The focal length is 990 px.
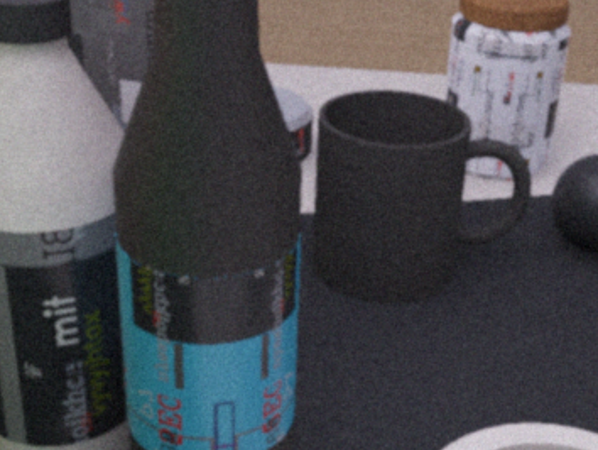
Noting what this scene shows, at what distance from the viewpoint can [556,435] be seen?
34.6 cm

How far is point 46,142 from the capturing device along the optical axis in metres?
0.334

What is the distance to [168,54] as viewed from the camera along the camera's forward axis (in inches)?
11.42

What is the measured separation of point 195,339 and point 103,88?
0.450ft

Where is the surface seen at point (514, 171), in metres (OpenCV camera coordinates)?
(0.112, -0.028, 0.509)

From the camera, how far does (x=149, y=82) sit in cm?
29.7

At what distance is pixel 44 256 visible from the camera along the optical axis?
346 millimetres

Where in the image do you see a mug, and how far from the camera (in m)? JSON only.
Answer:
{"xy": [399, 193], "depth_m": 0.478}

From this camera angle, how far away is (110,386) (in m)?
0.385

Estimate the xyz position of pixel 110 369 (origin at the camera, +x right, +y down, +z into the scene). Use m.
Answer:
(-0.071, 0.055, 0.382)

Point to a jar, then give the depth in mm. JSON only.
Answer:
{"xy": [509, 68], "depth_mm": 602}

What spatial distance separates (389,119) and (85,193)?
0.236 metres

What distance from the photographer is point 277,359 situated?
13.13 inches

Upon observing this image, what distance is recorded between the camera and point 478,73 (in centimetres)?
61.1
